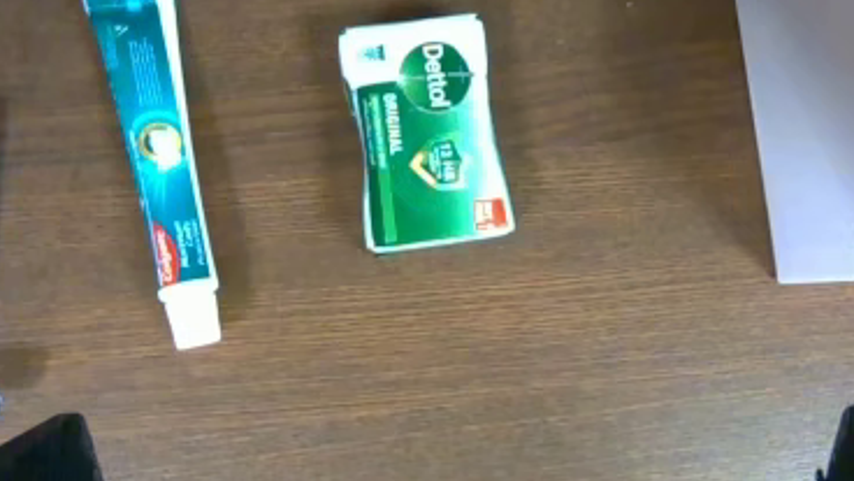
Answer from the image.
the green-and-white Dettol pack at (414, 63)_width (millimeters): 48
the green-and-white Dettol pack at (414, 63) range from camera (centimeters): 28
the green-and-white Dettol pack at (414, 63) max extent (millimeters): 85
